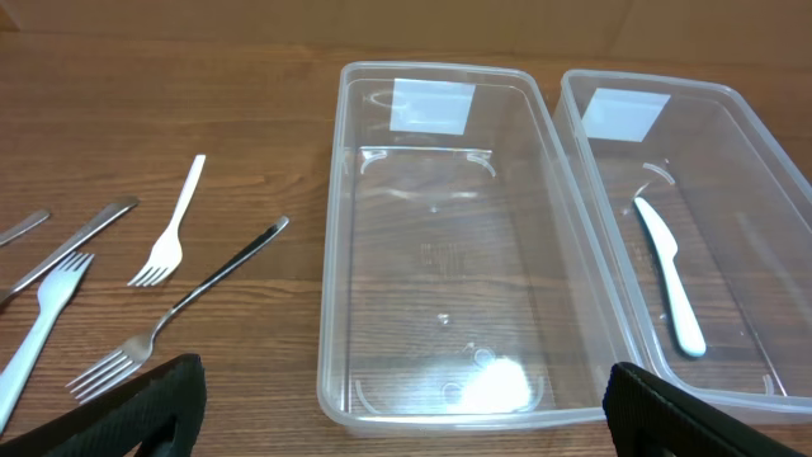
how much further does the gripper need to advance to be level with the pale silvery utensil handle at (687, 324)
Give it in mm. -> 212
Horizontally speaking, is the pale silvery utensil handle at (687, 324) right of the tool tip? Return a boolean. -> true
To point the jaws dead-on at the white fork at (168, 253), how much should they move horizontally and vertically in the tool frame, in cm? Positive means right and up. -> [-20.8, -10.3]
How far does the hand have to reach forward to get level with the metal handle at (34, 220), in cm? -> 26.1
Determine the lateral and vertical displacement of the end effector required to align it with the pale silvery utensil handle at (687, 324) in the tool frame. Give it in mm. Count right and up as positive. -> [243, -157]
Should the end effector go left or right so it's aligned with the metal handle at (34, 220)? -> left
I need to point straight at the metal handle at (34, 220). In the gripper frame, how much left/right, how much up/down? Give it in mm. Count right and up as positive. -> [-335, -82]
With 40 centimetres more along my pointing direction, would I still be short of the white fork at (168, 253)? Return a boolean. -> false
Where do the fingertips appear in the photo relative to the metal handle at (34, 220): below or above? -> below
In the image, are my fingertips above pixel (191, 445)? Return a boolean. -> true
